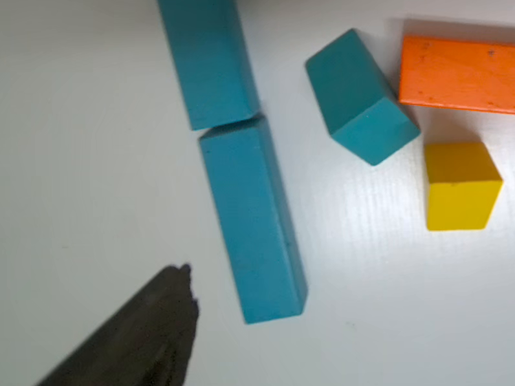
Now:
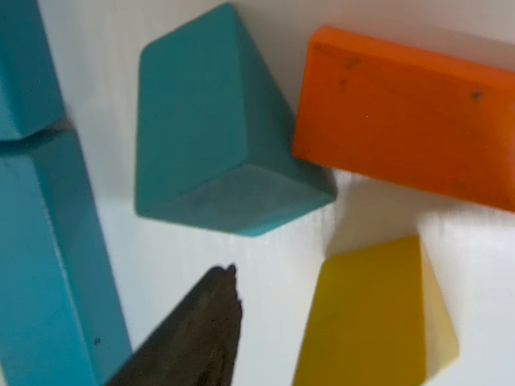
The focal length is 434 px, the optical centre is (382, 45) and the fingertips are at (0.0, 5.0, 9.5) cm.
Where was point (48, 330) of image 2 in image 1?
[261, 235]
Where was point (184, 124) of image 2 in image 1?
[342, 89]
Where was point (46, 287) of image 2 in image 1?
[261, 206]
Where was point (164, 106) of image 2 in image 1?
[328, 84]
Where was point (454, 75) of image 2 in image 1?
[478, 44]
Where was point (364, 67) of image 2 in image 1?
[432, 47]
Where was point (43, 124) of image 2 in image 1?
[255, 112]
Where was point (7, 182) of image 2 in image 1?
[241, 144]
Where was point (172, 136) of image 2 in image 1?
[337, 96]
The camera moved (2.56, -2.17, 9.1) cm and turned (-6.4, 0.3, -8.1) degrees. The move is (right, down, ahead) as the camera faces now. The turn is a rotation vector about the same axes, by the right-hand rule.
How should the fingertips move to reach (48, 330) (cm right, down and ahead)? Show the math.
Same point in image 1: (261, 235)
Lens distortion: small
Without the rotation = (261, 235) rotated by (6.4, -0.3, 8.1) degrees = (242, 162)
Shift in x = 242 - 48 = 194 px
Pixels from centre = 242 - 382 = -140 px
Depth = (focal length * move right - pixels from centre * move ahead) / shift = (434 * 2.56 - (-140) * 9.1) / 194 = (1111.04 - (-1274)) / 194 = 2385.04 / 194 = 12.3 cm
Right of the camera ~ -9.5 cm
Down from the camera ~ 7.6 cm
From the fingertips = (right, down, depth) - fingertips = (-9.5, 7.6, 12.3) - (0.0, 5.0, 9.5) = (-9.5, 2.6, 2.8) cm
Between the fingers? no
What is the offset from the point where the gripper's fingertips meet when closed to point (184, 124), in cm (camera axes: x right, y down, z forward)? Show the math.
Same point in image 1: (342, 89)
Lens distortion: small
Without the rotation = (342, 89) rotated by (6.4, -0.3, 8.1) degrees = (338, 34)
Shift in x = 338 - 184 = 154 px
Pixels from centre = 338 - 382 = -44 px
Depth = (focal length * move right - pixels from centre * move ahead) / shift = (434 * 2.56 - (-44) * 9.1) / 154 = (1111.04 - (-400.4)) / 154 = 1511.44 / 154 = 9.8 cm
Right of the camera = (x - centre x) * depth / focal length = (184 - 382) * 9.8 / 434 = -4.5 cm
Down from the camera = (y - centre y) * depth / focal length = (124 - 45) * 9.8 / 434 = 1.8 cm
From the fingertips = (right, down, depth) - fingertips = (-4.5, 1.8, 9.8) - (0.0, 5.0, 9.5) = (-4.5, -3.2, 0.3) cm
Between the fingers? no
